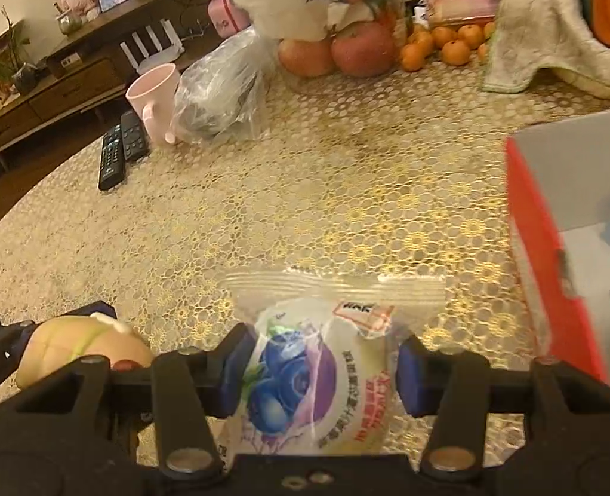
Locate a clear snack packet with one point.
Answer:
(327, 370)

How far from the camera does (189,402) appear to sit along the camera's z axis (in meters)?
0.074

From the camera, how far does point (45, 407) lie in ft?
0.244

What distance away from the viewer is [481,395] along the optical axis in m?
0.075

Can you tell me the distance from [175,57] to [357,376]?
195.1cm

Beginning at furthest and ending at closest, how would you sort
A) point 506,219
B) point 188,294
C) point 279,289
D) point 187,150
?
point 187,150 → point 188,294 → point 506,219 → point 279,289

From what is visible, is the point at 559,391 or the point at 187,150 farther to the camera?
the point at 187,150

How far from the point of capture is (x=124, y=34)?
5.697 ft

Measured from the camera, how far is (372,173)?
0.430 meters

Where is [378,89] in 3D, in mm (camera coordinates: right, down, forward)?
(90, -195, 521)

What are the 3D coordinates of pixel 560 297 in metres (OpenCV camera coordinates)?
(0.128, 0.026, 0.197)

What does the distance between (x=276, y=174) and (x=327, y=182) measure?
0.067m

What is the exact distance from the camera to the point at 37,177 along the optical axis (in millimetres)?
1957

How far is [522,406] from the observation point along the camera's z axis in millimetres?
83

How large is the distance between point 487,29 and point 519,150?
0.339 meters

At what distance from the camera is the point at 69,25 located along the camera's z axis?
5.584ft

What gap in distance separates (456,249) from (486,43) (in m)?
0.293

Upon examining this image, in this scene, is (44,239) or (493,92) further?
(44,239)
